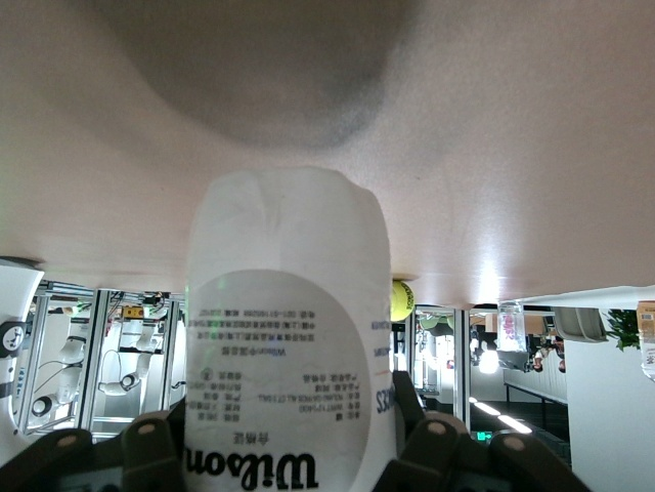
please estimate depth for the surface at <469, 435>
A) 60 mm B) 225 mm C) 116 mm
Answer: C
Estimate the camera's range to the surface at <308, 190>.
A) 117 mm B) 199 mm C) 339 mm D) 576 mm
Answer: A
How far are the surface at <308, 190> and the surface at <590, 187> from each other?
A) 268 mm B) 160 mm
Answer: B
